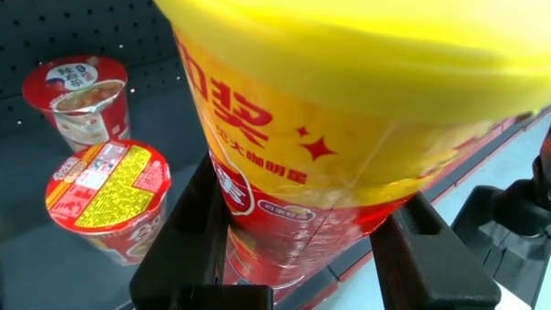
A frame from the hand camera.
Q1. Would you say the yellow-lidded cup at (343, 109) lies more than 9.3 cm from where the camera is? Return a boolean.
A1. False

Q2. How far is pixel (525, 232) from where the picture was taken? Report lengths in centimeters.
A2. 51.2

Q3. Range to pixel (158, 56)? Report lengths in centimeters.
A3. 43.6

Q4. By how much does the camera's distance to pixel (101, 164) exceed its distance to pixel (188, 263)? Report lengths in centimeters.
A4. 17.9

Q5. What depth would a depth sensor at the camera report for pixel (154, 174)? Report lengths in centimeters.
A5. 25.0

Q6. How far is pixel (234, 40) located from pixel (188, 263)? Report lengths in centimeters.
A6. 5.3

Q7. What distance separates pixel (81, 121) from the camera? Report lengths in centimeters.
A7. 29.8

